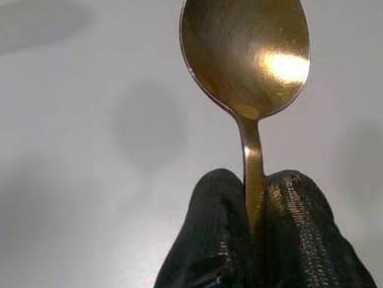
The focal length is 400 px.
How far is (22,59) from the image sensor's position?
1.041 ft

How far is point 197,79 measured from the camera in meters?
0.117

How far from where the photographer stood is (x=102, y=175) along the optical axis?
0.237 m

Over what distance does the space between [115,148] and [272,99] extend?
0.149 m

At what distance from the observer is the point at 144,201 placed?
22.4 centimetres

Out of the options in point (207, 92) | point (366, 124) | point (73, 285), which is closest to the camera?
point (207, 92)

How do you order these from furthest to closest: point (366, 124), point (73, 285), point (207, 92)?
point (366, 124) → point (73, 285) → point (207, 92)

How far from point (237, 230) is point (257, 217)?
0.060 feet

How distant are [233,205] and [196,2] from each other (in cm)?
7.0

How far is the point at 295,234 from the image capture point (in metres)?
0.069

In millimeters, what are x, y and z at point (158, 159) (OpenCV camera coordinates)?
(-20, 9, 245)

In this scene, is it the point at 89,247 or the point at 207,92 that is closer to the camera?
the point at 207,92

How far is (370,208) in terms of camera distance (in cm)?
21.3

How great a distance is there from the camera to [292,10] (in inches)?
4.97

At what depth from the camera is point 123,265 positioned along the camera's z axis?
7.71 inches

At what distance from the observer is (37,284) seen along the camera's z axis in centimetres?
18.8

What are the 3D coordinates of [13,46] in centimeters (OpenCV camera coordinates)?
(-14.0, -7.7, 32.9)

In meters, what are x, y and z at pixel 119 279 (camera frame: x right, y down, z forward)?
(-0.034, 0.064, 0.190)

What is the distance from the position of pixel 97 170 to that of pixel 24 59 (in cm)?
13.4

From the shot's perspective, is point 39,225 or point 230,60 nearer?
point 230,60

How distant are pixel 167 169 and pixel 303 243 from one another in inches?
6.94

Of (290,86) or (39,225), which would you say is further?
(39,225)

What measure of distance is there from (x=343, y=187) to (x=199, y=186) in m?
0.162
